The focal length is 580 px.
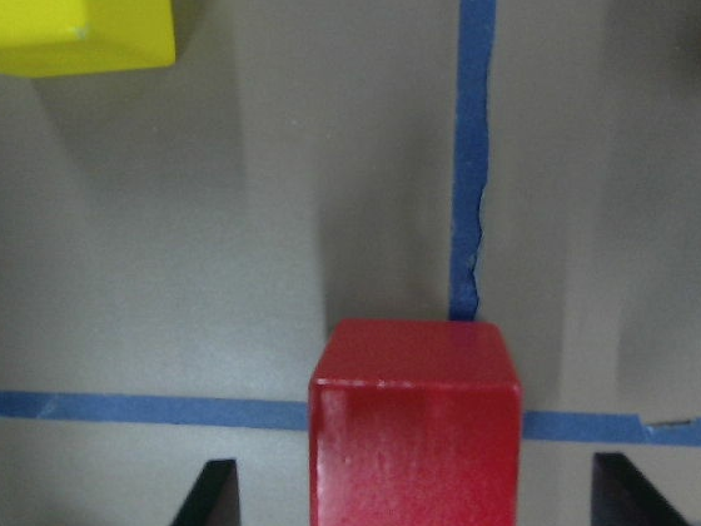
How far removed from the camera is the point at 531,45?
0.524 ft

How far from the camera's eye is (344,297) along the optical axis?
0.181 m

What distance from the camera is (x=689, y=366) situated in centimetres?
17.1

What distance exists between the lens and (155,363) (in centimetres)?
19.3

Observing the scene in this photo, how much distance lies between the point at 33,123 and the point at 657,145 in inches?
7.31

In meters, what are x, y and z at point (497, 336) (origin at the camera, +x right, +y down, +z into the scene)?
(0.042, 0.021, 0.164)

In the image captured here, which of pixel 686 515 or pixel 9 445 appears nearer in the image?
pixel 686 515

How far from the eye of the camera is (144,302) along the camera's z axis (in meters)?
0.189

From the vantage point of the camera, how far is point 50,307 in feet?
0.637

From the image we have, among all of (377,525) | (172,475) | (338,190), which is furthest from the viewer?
(172,475)

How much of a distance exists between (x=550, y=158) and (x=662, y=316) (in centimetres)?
5.8

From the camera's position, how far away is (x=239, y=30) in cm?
16.8

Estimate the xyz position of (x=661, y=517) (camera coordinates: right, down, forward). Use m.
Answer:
(0.061, 0.050, 0.112)

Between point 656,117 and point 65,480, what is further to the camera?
point 65,480

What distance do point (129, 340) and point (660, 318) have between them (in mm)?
166

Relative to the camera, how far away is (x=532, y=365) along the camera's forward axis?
178 mm

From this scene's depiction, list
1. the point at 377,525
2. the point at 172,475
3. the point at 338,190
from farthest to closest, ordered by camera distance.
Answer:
1. the point at 172,475
2. the point at 338,190
3. the point at 377,525

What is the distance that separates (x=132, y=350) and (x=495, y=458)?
0.122m

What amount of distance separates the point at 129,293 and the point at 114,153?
44 mm

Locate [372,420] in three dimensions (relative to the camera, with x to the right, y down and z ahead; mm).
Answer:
(5, 37, 136)

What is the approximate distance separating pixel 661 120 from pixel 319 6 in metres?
0.101

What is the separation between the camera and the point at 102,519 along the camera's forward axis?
0.208 metres

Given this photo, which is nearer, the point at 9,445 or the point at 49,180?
the point at 49,180
